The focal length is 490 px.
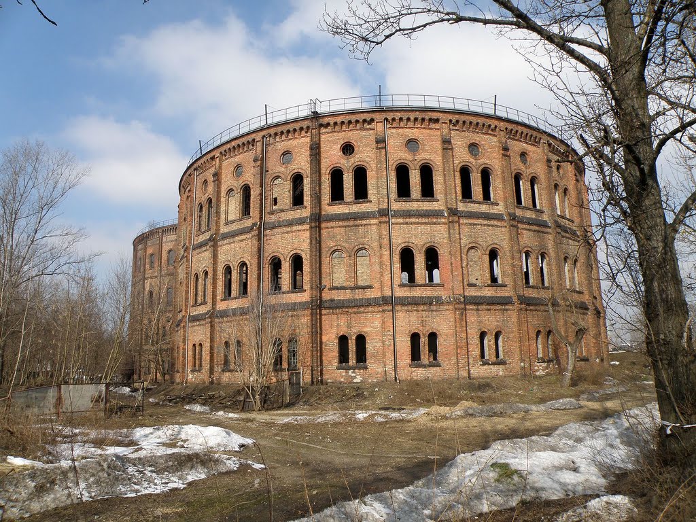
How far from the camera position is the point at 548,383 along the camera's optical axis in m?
20.6

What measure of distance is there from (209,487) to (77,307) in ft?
64.3

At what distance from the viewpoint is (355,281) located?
2155 centimetres

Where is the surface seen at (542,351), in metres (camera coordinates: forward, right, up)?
(22.53, 9.02, -4.17)

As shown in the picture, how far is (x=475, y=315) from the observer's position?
69.6ft

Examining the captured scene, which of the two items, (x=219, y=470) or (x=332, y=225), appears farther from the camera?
(x=332, y=225)

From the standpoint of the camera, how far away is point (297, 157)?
23391mm

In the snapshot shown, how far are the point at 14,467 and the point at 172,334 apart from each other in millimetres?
24559

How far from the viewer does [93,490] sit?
6.54 metres

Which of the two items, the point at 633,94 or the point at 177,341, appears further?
the point at 177,341

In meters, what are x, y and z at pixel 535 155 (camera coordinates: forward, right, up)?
(25.11, 9.71, 5.46)

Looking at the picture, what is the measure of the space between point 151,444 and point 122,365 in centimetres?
3062

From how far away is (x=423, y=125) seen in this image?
2294 centimetres

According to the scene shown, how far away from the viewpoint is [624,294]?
17.3 feet

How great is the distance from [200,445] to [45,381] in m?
22.7

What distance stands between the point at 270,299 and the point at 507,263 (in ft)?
35.9

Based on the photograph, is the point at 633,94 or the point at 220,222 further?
the point at 220,222

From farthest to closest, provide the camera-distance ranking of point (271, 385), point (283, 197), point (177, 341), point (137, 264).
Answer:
1. point (137, 264)
2. point (177, 341)
3. point (283, 197)
4. point (271, 385)

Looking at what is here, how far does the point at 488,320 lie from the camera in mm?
21344

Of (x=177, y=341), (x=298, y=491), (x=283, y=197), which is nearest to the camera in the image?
(x=298, y=491)

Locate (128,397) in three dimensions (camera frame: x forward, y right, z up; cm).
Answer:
(2316, -1044, -649)

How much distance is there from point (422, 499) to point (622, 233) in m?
3.82

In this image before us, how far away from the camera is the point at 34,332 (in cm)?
2286
